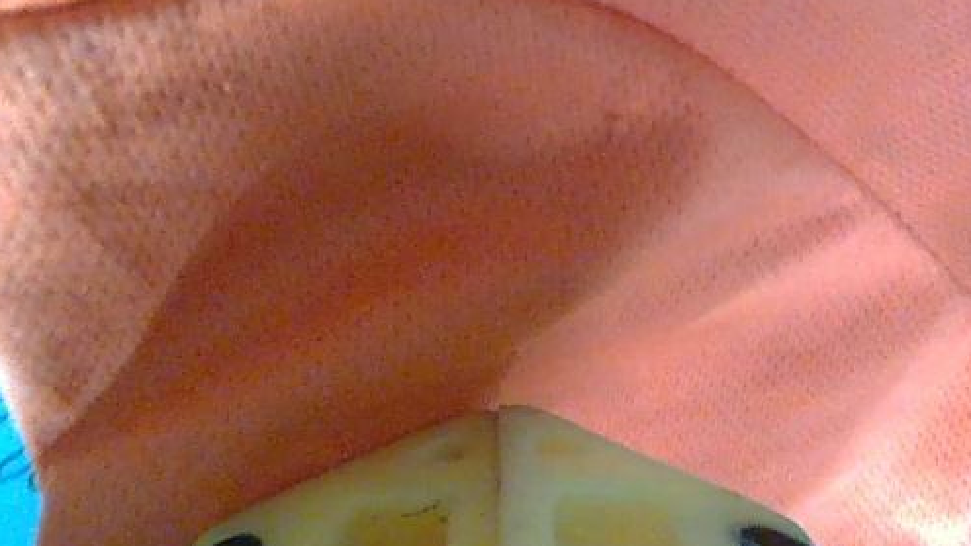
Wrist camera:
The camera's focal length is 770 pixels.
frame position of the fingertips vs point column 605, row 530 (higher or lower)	higher
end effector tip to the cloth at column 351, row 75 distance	5.0 centimetres
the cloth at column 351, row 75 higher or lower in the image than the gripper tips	higher
